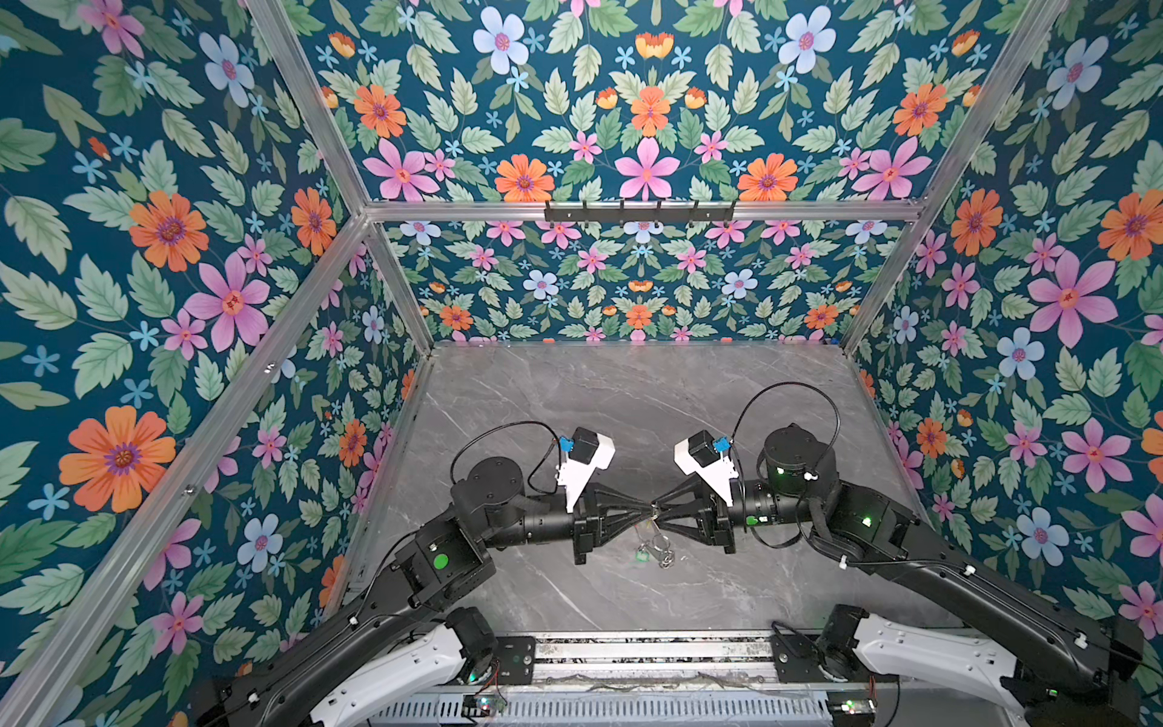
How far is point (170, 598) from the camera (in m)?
0.568
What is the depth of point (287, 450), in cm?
77.4
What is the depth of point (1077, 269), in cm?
66.0
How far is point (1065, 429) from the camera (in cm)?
67.5
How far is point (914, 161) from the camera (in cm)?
88.3
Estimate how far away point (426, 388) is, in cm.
116.1
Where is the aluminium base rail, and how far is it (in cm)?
(707, 679), 73.9 cm
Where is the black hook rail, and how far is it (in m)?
(620, 212), 0.936 m
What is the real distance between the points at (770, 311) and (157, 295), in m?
1.179
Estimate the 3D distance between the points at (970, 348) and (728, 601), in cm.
67.3
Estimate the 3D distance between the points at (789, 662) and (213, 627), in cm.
87.8
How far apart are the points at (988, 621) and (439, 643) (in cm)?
65.6
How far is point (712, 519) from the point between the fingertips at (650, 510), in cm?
7.6
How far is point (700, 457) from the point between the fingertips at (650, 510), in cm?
10.1
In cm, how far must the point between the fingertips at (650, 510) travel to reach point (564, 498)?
11.1
